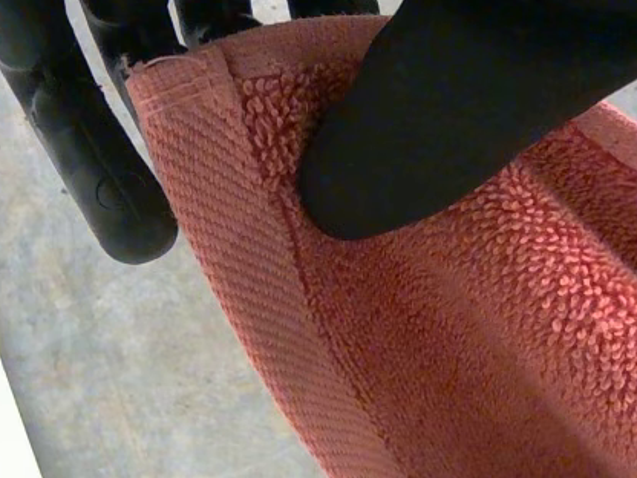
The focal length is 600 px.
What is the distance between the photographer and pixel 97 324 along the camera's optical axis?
2.084ft

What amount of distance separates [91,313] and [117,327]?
1.26 inches

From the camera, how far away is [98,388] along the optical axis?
2.065 ft

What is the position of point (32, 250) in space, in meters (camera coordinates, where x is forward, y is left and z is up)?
(0.640, 0.311, -0.013)

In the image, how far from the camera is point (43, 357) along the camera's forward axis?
631 millimetres

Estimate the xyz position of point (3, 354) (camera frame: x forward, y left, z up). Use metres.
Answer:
(0.629, 0.339, -0.125)

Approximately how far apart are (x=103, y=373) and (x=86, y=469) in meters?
0.103

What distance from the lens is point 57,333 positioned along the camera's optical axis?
633 millimetres

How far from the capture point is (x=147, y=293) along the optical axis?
2.096ft

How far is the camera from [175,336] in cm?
63.6

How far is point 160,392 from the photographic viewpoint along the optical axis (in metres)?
0.630

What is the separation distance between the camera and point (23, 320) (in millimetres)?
634

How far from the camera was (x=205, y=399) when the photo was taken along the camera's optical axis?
63.1cm

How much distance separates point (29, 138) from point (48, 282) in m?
0.160

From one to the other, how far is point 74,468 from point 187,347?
0.578ft

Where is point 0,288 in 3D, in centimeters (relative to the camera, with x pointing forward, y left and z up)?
(63.6, 34.5, -5.4)
